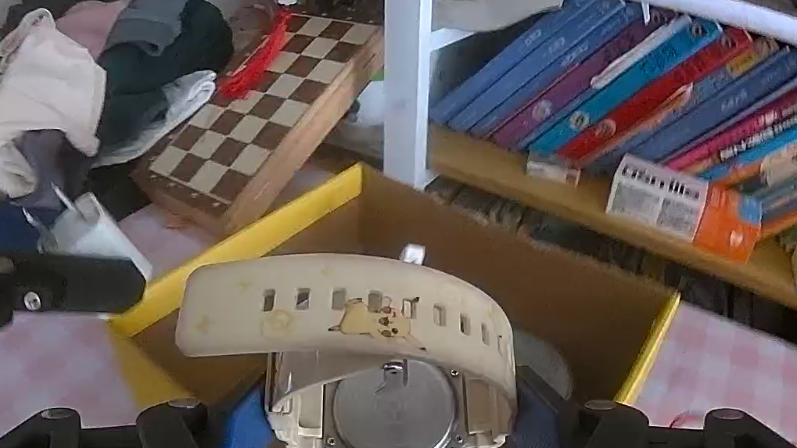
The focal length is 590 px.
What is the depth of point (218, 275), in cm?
10.6
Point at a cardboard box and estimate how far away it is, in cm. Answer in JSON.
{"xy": [606, 320], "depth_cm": 33.5}
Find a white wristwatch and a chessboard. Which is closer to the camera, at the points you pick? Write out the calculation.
White wristwatch: pixel (389, 376), depth ≈ 12.2 cm
Chessboard: pixel (220, 168), depth ≈ 52.4 cm
Comparison: 12.2 < 52.4
Answer: white wristwatch
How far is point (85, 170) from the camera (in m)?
0.52
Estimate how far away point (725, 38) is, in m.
0.43
